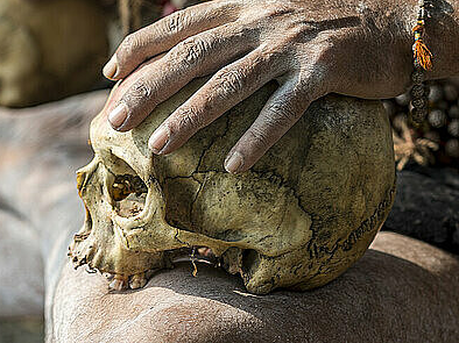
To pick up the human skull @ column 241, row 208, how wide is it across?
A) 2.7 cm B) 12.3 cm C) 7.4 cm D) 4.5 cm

B)

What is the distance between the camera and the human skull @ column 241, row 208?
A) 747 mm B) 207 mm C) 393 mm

A)

